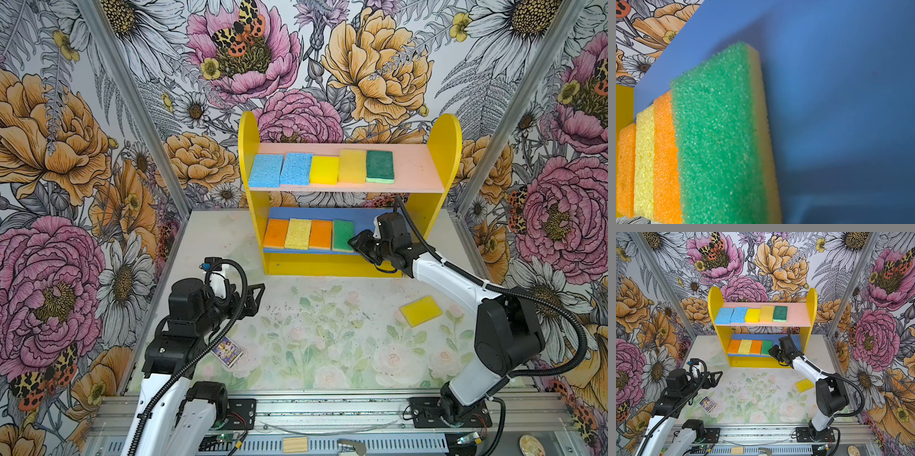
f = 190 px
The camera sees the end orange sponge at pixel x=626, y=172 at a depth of 24.3 cm.
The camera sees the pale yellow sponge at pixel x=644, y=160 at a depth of 21.4 cm.
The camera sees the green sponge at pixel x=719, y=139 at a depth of 11.5 cm.
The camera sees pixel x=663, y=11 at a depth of 40.0 cm.
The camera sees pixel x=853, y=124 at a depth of 8.9 cm.
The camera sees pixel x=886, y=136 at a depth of 8.1 cm.
